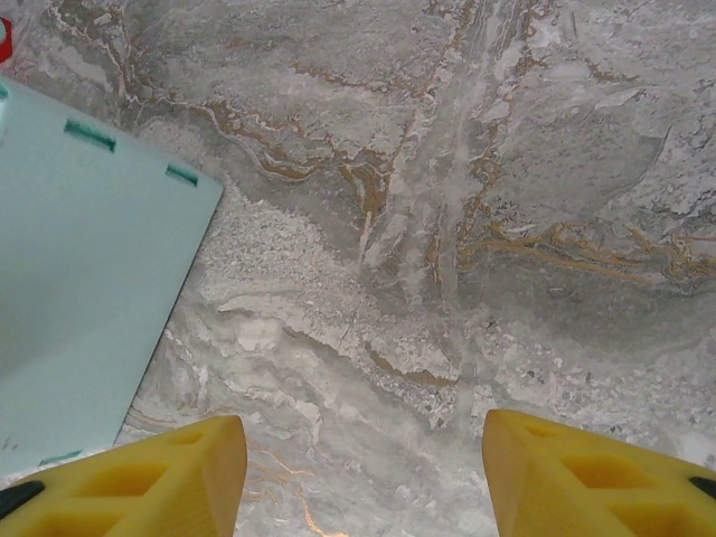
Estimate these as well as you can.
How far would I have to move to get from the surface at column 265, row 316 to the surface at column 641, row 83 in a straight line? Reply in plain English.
The distance separating the surface at column 265, row 316 and the surface at column 641, row 83 is roughly 17.9cm.

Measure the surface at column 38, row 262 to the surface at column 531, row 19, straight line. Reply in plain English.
Taking depth into account, the surface at column 38, row 262 and the surface at column 531, row 19 are 21.3cm apart.

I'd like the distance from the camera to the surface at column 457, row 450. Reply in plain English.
The surface at column 457, row 450 is at a depth of 16.4cm.

